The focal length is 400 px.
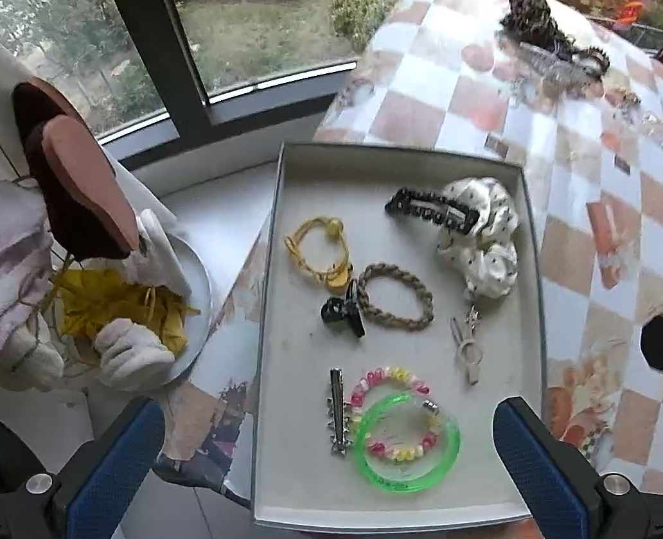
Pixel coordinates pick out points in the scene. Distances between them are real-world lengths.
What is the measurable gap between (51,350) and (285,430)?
0.34 m

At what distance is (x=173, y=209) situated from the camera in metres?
0.99

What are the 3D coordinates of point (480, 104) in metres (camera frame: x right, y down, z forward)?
(0.161, -0.180, 0.382)

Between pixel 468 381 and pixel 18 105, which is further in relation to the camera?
pixel 18 105

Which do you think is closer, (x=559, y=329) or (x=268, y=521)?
(x=268, y=521)

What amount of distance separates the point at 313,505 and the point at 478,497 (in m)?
0.13

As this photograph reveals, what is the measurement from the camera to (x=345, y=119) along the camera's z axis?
14.66 inches

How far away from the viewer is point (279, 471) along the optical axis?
266 mm

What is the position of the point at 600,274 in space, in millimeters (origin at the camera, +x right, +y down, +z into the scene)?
(264, 2, 325)

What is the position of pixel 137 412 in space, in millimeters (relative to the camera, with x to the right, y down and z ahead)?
(-52, 37, 91)

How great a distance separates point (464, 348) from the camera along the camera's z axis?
0.974ft

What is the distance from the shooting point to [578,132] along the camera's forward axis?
1.247 ft

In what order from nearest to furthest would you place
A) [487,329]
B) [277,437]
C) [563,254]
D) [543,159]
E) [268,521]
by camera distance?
[268,521], [277,437], [487,329], [563,254], [543,159]

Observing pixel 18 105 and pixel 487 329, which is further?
pixel 18 105

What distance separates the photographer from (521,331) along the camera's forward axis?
30.2 centimetres

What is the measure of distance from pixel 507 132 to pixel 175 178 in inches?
32.73

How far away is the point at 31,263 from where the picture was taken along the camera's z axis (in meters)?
0.41

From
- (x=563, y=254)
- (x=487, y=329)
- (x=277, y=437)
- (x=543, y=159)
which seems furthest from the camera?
(x=543, y=159)

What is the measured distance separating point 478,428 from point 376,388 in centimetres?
9.0

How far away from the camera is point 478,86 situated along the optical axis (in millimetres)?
390

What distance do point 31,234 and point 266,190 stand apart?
0.65 metres

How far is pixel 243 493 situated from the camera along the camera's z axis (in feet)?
0.86

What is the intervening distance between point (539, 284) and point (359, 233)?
6.08 inches
